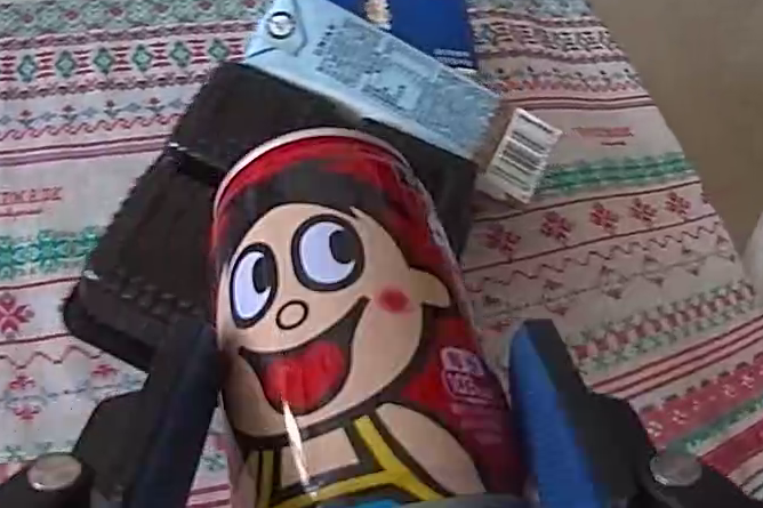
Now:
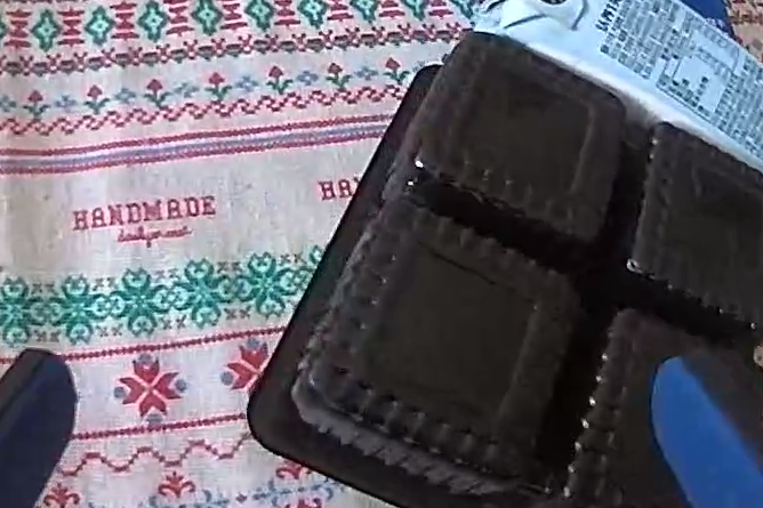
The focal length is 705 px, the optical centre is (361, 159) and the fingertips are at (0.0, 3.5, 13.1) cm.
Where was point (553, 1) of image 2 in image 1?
[281, 37]
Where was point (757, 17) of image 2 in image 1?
[524, 52]
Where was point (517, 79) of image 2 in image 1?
[254, 92]
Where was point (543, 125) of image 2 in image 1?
[266, 122]
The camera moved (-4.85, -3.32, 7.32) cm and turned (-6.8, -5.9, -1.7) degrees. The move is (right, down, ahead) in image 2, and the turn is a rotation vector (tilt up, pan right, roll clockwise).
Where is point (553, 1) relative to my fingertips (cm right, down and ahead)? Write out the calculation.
Same point in image 1: (281, 37)
Lens distortion: small
With the camera's turn undone = (281, 37) rotated by (6.8, 5.9, 1.7) degrees = (358, -52)
Shift in x = 358 − 553 = -195 px
Pixels from centre = 358 − 361 = -3 px
Depth = (focal length × move right − pixels from centre × move ahead) ÷ shift = (705 × (-4.85) − (-3) × 7.32) ÷ (-195) = (-3419.25 − (-21.96)) ÷ (-195) = -3397.29 ÷ (-195) = 17.4 cm
Right of the camera ≈ 5.0 cm
Down from the camera ≈ -4.1 cm
Offset = (right, down, depth) − fingertips = (5.0, -4.1, 17.4) − (0.0, 3.5, 13.1) = (5.0, -7.6, 4.3) cm
Between the fingers? no
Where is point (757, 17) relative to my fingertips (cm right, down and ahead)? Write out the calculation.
Same point in image 1: (524, 52)
Lens distortion: too large to triangulate
Depth by eye ≈ 26.6 cm
Right of the camera ≈ 17.2 cm
Down from the camera ≈ -6.2 cm
Offset = (right, down, depth) − fingertips = (17.2, -6.2, 26.6) − (0.0, 3.5, 13.1) = (17.2, -9.7, 13.5) cm
Between the fingers? no
